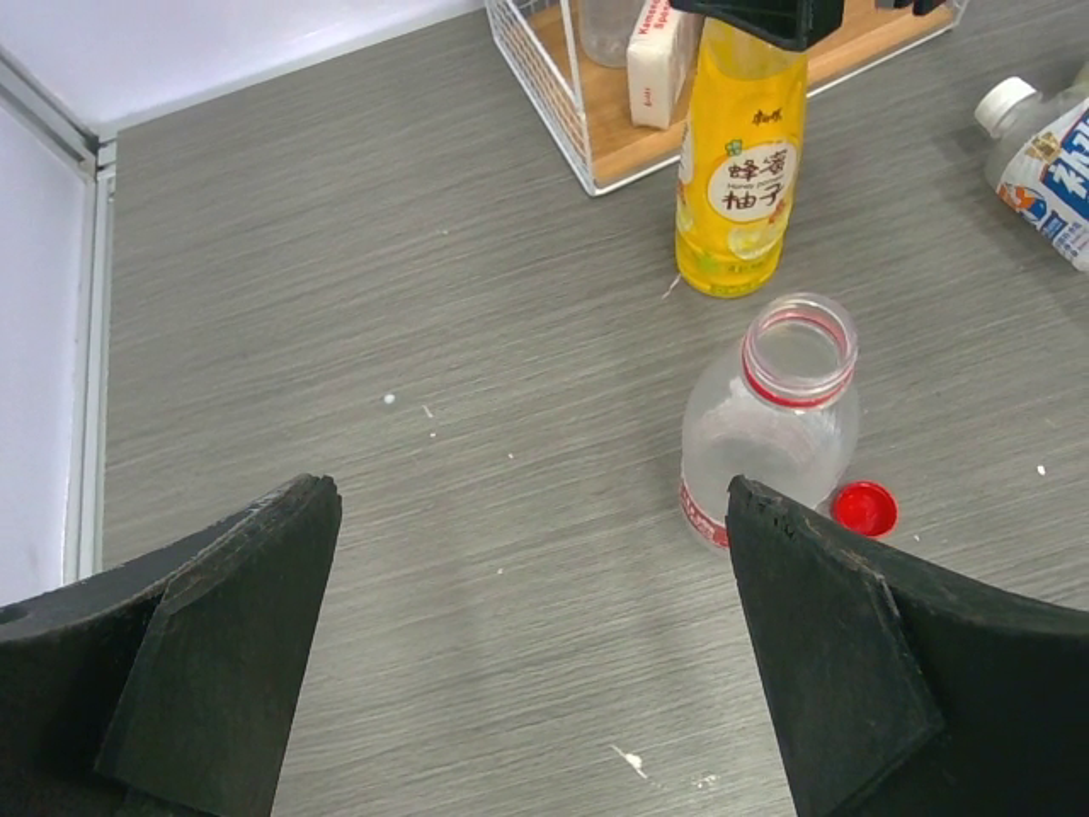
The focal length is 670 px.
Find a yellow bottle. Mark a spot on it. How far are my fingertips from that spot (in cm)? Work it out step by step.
Where the fingertips would meet: pixel (531, 494), depth ≈ 14.9 cm
Yellow bottle: pixel (746, 114), depth ≈ 30.4 cm
Ahead = object depth - fingertip depth = 30.4 - 14.9 = 15.5 cm
Right of the fingertips ≈ 9.5 cm
Down from the fingertips ≈ -15.4 cm
Distance = √(ahead² + right² + down²) = √(15.5² + 9.5² + (-15.4)²) = 23.8 cm
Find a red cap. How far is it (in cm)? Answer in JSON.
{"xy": [863, 506], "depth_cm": 37.3}
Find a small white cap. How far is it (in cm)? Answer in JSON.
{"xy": [1011, 89], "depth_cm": 40.8}
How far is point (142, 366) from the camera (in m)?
0.503
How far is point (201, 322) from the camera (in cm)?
50.8
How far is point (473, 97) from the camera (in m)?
0.546
